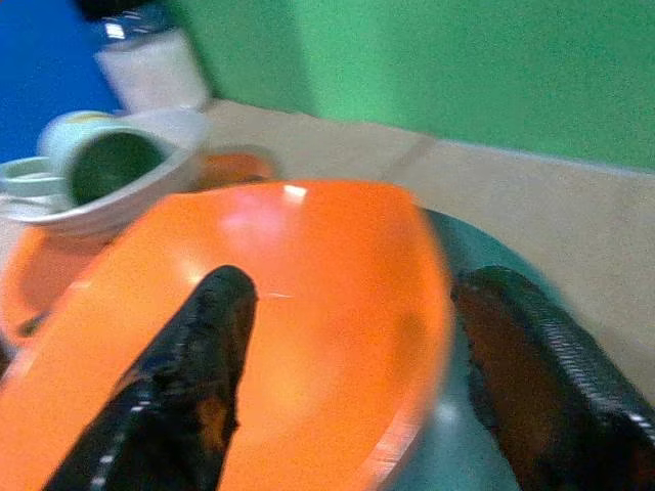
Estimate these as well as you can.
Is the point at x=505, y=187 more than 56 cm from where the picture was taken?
no
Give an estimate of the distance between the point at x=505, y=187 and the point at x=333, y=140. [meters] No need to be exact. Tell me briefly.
The estimated distance from the point at x=333, y=140 to the point at x=505, y=187 is 0.17 m.
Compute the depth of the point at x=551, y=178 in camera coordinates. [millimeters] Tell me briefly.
The estimated depth of the point at x=551, y=178 from the camera is 289 mm.
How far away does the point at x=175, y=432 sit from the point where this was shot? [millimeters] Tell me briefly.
Looking through the camera, the point at x=175, y=432 is about 62 mm away.
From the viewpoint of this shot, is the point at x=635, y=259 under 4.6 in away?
no
